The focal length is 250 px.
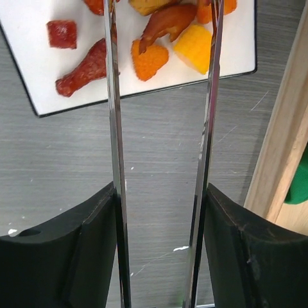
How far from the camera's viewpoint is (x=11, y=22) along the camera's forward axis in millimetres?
201

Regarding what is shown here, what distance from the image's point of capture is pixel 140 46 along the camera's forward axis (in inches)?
8.10

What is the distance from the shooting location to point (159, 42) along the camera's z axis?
0.220 m

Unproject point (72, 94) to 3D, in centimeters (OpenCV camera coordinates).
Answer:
(-7.2, -5.3, 22.9)

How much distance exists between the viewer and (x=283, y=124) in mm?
272

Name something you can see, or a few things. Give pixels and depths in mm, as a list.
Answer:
- table (40, 167): 281 mm
- food (150, 59): 219 mm
- plate (27, 51): 211 mm

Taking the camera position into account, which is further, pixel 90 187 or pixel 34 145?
pixel 90 187

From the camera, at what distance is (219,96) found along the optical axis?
0.273 m

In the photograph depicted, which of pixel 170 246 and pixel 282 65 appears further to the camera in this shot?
pixel 170 246

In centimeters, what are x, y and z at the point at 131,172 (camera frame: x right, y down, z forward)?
(-2.7, 2.3, 30.3)

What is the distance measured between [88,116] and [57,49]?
70mm

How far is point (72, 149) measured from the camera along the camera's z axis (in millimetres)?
277

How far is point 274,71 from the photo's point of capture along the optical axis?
0.885ft

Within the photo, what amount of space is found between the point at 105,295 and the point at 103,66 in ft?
0.563

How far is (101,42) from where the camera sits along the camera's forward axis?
0.677 ft

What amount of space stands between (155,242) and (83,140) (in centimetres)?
18.7

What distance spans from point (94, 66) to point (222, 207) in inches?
6.50

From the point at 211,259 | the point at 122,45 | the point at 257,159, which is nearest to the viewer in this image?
the point at 211,259
